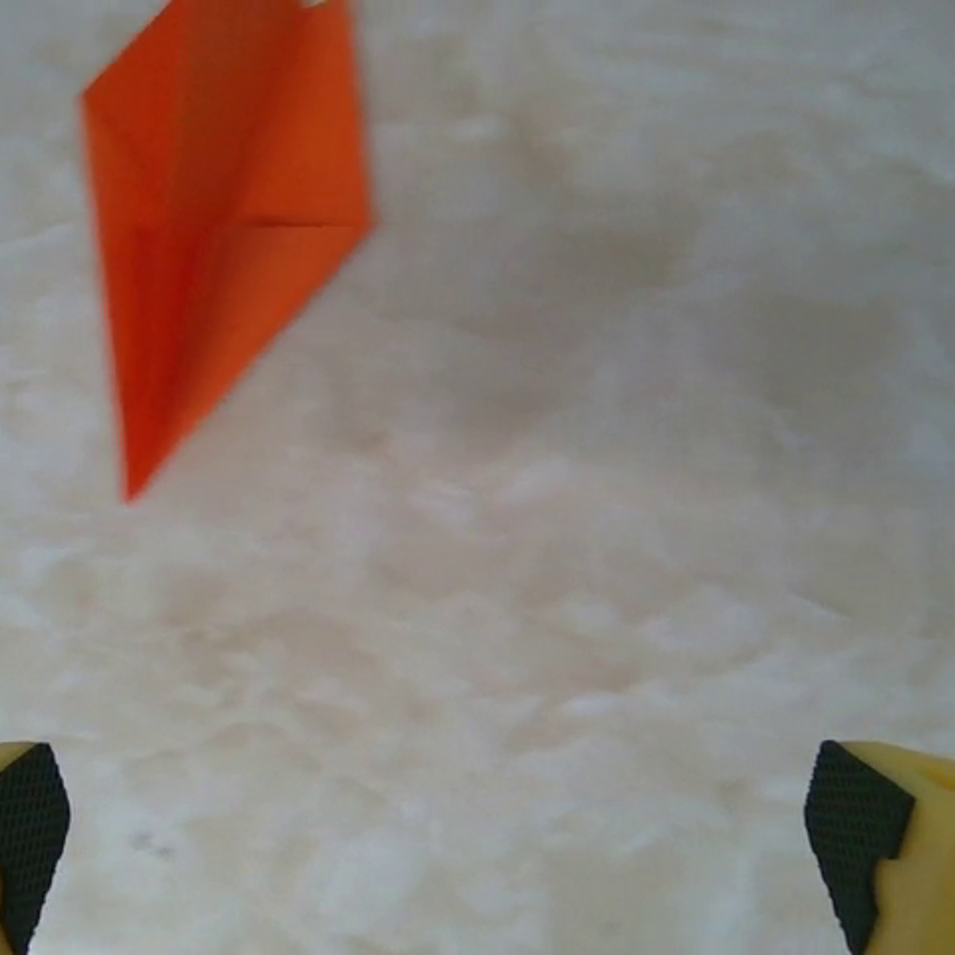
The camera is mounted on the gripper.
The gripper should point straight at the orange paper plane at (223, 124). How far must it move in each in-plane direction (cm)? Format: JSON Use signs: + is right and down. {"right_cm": -7.4, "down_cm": -6.8}
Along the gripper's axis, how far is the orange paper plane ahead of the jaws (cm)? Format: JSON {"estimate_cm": 23.6}
